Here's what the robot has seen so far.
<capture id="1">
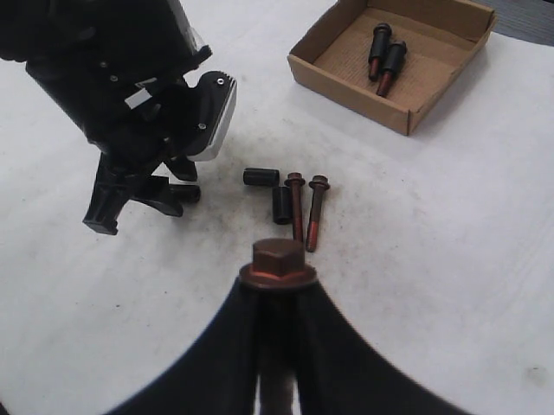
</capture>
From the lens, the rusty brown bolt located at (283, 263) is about 10.6 centimeters away.
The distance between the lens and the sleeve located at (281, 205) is 40.3 centimeters.
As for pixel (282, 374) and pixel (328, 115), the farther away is pixel (328, 115).
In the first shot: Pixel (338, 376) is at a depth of 7.1 centimeters.
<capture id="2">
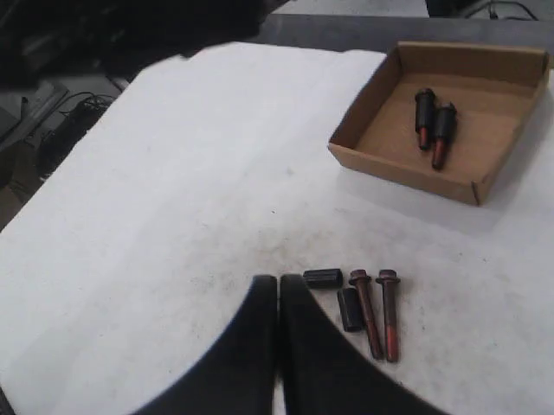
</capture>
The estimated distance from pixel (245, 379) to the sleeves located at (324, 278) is 33.0 centimeters.
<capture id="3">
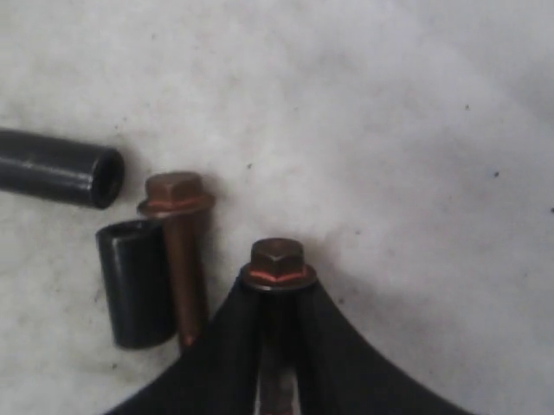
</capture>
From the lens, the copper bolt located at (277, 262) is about 11.1 centimeters away.
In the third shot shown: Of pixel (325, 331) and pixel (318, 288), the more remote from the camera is pixel (318, 288).
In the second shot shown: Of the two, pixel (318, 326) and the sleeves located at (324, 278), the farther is the sleeves located at (324, 278).
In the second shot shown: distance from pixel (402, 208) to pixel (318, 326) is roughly 34.1 centimeters
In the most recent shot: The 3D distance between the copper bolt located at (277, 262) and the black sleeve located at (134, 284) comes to 4.1 centimeters.
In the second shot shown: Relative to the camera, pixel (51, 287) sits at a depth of 59.3 centimeters.
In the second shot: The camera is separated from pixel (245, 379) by 6.9 centimeters.
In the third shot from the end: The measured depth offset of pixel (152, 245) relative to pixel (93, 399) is 6.2 centimeters.
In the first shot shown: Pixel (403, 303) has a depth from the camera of 35.4 centimeters.
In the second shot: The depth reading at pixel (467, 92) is 44.7 centimeters.
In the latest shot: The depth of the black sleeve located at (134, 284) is 11.9 centimeters.
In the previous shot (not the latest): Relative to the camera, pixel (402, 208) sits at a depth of 41.0 centimeters.
